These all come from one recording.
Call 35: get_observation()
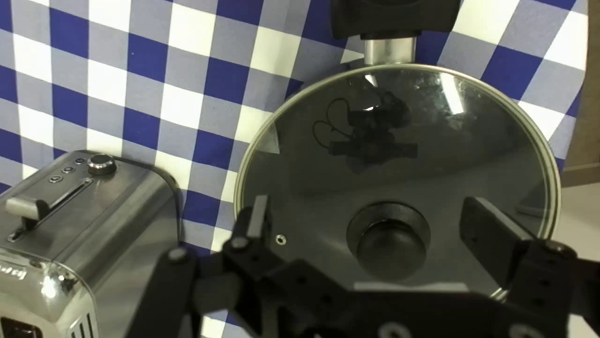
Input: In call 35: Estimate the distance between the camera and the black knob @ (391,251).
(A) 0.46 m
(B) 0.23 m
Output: (B) 0.23 m
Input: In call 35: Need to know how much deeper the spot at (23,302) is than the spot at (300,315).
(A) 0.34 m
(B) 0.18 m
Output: (B) 0.18 m
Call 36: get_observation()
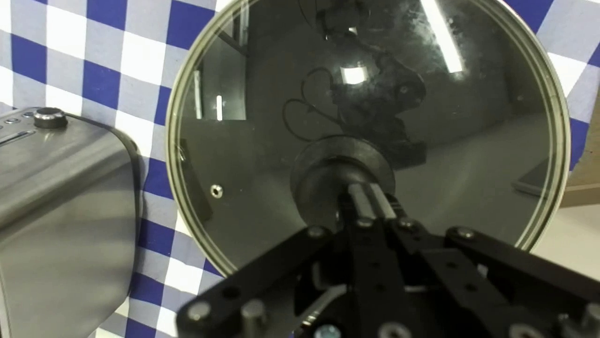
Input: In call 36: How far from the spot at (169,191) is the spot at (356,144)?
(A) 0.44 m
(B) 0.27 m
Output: (B) 0.27 m
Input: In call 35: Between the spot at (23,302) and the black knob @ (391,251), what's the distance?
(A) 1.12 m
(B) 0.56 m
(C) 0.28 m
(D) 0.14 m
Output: (C) 0.28 m
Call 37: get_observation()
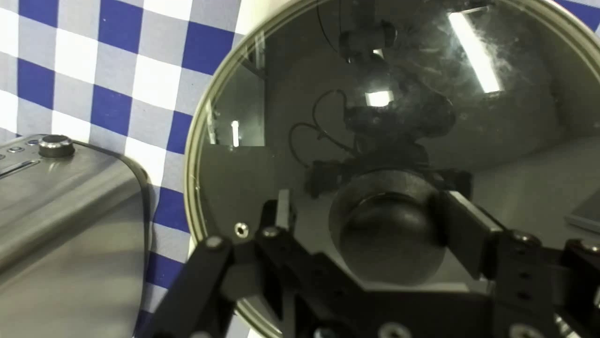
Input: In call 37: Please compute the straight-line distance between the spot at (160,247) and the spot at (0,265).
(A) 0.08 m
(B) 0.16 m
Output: (B) 0.16 m
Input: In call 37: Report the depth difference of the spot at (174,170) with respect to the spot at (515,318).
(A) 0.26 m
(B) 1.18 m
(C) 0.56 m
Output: (A) 0.26 m
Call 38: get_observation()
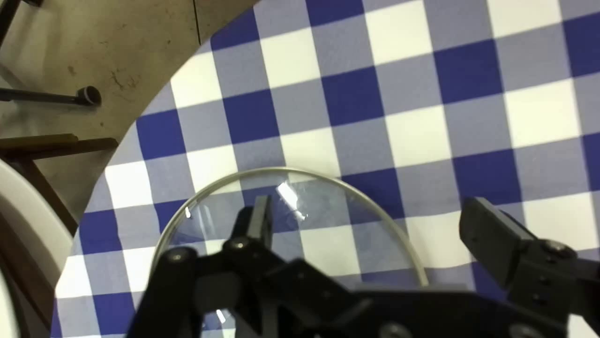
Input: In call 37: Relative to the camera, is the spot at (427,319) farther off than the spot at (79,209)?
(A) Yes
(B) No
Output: (B) No
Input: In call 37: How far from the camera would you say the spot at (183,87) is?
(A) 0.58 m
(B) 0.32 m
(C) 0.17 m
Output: (B) 0.32 m
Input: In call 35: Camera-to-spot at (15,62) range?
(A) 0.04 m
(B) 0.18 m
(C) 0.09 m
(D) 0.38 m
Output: (D) 0.38 m
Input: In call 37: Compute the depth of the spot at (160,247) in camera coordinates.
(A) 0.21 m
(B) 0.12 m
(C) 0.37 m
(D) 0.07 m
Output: (C) 0.37 m
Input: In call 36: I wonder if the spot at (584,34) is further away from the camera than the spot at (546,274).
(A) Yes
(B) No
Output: (A) Yes
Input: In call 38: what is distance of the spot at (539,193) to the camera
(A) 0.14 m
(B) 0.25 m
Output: (B) 0.25 m
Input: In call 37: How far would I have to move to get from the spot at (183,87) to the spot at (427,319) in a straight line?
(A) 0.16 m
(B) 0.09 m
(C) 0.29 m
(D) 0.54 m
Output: (C) 0.29 m
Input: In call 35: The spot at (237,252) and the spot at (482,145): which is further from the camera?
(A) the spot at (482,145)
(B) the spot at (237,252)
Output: (A) the spot at (482,145)
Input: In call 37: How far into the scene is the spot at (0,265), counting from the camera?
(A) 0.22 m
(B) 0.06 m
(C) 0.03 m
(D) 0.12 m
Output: (A) 0.22 m
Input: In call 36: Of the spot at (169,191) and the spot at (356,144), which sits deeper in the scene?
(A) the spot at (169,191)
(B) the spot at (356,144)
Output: (A) the spot at (169,191)
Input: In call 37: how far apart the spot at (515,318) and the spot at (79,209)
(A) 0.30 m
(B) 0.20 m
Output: (A) 0.30 m
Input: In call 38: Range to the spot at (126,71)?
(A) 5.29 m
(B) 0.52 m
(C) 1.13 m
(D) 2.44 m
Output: (C) 1.13 m
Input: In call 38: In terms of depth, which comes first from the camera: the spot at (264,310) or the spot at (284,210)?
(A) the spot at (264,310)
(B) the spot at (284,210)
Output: (A) the spot at (264,310)
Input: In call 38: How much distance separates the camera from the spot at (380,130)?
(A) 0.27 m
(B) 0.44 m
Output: (A) 0.27 m
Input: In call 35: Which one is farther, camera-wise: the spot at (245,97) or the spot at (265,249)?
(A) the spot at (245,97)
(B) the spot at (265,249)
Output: (A) the spot at (245,97)
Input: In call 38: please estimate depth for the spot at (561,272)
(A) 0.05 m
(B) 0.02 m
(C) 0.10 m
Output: (C) 0.10 m
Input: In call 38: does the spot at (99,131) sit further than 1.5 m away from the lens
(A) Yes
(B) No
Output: (B) No
